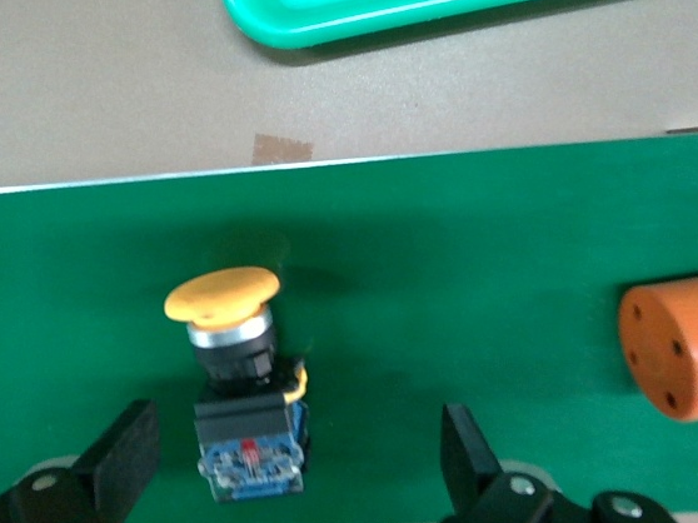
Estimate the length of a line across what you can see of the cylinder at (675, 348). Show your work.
Real size: about 4.5 cm
Edges: (675, 282), (675, 418)
Size in pixels = 418 - 282 = 136 px
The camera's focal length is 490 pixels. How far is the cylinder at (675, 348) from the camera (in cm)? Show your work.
Depth = focal length * real size / size in pixels = 490 * 4.5 / 136 = 16.2 cm
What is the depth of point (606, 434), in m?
0.186
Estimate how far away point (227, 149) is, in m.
0.244
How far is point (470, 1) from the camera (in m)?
0.206
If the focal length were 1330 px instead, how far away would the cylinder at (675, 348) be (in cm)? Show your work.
Depth = focal length * real size / size in pixels = 1330 * 4.5 / 136 = 44.0 cm
